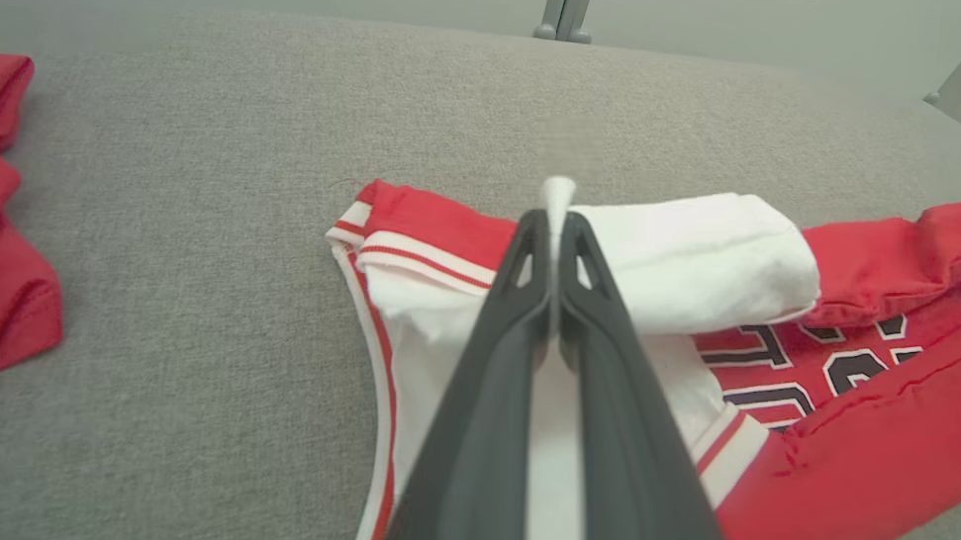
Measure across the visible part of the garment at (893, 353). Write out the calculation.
Real size ≈ 15.8 cm
Endpoints: (871, 222), (923, 522)
Size in the image = √((923 − 871)² + (522 − 222)²) = 304 px
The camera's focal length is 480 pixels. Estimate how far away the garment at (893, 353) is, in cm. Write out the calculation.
Depth = focal length × real size / size in the image = 480 × 15.8 / 304 = 24.9 cm
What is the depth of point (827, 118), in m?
0.473
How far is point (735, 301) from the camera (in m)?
0.139
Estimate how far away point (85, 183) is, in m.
0.212
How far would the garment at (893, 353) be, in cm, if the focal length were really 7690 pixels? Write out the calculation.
Depth = focal length × real size / size in the image = 7690 × 15.8 / 304 = 399.7 cm
